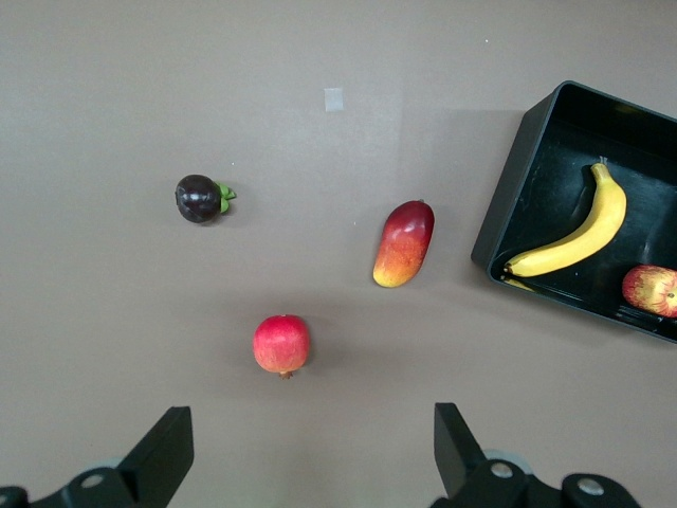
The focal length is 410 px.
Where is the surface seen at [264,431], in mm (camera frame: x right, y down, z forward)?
(-118, 265, 626)

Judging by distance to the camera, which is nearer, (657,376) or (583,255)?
(583,255)

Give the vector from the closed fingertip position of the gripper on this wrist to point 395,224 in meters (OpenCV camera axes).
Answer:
(0.079, -0.106, 0.364)

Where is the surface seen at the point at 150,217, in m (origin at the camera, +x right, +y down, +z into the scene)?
(-0.270, -0.058, 0.576)

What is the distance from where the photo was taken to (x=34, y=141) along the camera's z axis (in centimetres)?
56.0

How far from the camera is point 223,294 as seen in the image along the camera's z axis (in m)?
0.59

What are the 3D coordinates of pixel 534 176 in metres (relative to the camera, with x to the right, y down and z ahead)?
(0.267, -0.114, 0.563)

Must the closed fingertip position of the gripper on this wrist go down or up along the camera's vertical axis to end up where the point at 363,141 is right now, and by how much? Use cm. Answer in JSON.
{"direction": "up", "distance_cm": 22.2}

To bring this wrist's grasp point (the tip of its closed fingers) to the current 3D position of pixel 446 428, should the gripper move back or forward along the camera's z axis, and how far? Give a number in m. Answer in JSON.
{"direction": "back", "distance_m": 0.034}

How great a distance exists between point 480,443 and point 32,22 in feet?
2.84

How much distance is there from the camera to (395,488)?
0.64 m

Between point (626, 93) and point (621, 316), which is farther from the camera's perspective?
point (621, 316)

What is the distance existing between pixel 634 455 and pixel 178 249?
2.480 ft

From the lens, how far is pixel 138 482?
0.11m

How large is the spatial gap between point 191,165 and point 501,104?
43.1cm

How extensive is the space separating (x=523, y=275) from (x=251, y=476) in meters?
0.51

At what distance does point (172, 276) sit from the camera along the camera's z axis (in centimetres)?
58.9

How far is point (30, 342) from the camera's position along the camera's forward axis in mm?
605

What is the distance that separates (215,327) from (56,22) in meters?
0.46

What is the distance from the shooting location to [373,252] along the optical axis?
58.1cm

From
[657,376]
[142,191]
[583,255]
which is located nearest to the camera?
[583,255]

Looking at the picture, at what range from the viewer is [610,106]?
1.535ft

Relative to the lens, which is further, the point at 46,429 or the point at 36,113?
the point at 46,429

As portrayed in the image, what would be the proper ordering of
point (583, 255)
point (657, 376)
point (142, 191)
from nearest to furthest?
point (583, 255), point (142, 191), point (657, 376)

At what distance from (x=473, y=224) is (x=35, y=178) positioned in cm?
61.6

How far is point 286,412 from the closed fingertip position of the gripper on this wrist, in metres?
0.49

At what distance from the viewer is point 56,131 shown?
0.56m
